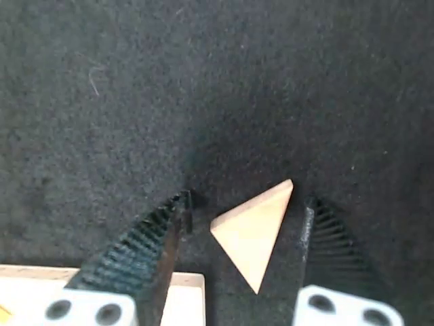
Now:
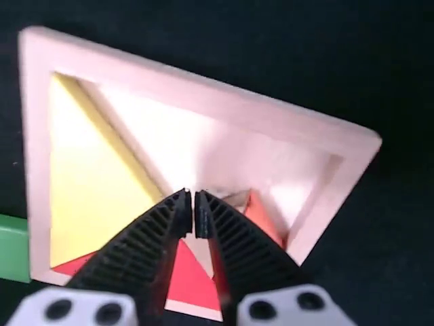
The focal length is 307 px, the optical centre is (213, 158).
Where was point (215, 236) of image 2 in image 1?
on the gripper
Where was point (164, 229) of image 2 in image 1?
on the gripper
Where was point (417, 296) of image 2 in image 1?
out of view
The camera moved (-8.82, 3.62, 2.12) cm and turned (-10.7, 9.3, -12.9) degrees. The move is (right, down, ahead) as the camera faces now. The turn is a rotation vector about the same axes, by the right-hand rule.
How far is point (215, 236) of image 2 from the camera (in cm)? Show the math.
In image 1: it moves with the camera, so can't triangulate
Depth by eye ≈ 10.2 cm
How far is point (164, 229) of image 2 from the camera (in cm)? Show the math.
In image 1: it moves with the camera, so can't triangulate
Depth by eye ≈ 10.4 cm
